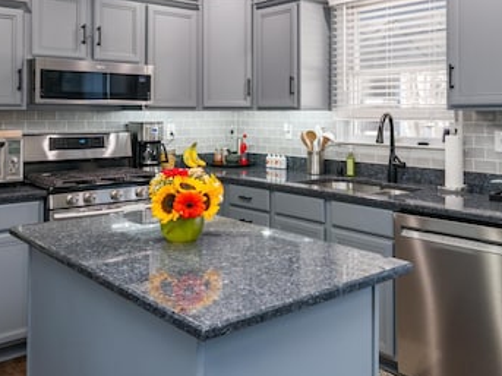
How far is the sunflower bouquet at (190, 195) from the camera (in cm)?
182.6
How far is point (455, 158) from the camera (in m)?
3.172
